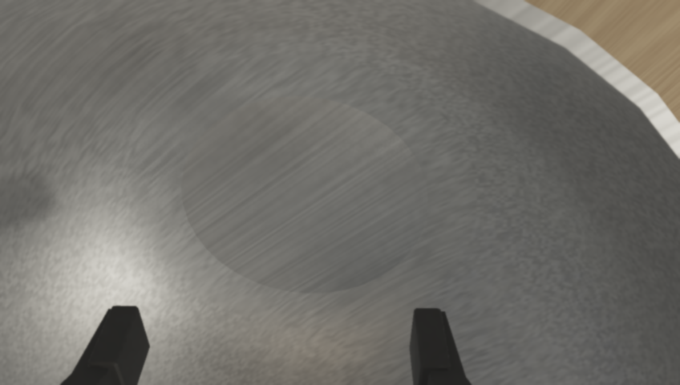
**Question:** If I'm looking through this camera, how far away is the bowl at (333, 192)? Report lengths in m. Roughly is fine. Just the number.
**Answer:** 0.18

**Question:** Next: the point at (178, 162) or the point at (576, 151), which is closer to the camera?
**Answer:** point at (576, 151)

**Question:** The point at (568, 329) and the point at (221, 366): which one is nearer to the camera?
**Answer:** point at (568, 329)

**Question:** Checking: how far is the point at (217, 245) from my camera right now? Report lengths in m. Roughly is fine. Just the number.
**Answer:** 0.20

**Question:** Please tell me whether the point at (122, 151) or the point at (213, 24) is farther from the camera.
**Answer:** point at (122, 151)

